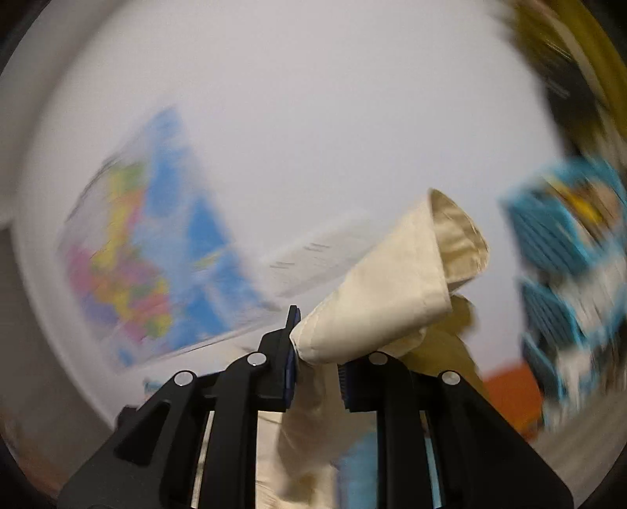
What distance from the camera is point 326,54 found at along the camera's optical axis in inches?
15.47

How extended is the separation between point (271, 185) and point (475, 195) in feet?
1.534

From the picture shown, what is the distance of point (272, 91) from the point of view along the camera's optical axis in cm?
42.5

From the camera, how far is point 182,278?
0.547 metres

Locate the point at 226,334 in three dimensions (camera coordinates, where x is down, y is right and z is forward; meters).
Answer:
(0.198, -0.229, 0.577)

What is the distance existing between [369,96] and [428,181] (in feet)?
0.738

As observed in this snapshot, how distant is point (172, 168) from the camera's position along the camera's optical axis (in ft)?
1.561

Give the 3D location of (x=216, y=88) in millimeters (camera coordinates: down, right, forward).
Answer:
(-392, -227, 422)

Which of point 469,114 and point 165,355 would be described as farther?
point 165,355

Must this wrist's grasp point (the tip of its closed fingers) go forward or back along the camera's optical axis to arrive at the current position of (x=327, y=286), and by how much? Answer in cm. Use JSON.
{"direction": "forward", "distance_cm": 39.1}

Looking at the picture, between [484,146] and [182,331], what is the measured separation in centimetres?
93.4

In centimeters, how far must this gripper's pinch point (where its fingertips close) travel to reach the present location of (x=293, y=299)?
41.1

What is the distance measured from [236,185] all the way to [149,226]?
0.902 ft

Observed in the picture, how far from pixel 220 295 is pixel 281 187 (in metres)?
0.292

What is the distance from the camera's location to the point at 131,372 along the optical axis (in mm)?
698

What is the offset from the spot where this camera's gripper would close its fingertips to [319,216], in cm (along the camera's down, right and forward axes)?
(-12.2, 1.0, 36.3)

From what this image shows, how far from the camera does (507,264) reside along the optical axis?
0.477m

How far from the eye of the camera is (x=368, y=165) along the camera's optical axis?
46.6 centimetres

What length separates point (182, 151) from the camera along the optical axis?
0.465 metres

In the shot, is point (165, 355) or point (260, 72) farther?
point (165, 355)

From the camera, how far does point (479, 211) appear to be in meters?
0.465

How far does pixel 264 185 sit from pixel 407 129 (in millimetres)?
335

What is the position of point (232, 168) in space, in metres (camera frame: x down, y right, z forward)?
(-0.192, -0.177, 0.474)

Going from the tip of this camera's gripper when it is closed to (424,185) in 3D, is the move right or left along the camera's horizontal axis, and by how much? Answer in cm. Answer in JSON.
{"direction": "right", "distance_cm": 23.6}
